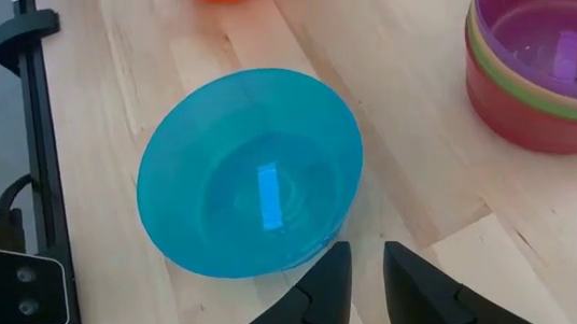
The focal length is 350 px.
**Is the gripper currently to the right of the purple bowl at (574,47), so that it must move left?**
Nope.

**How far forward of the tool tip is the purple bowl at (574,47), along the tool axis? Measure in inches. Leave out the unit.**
5.7

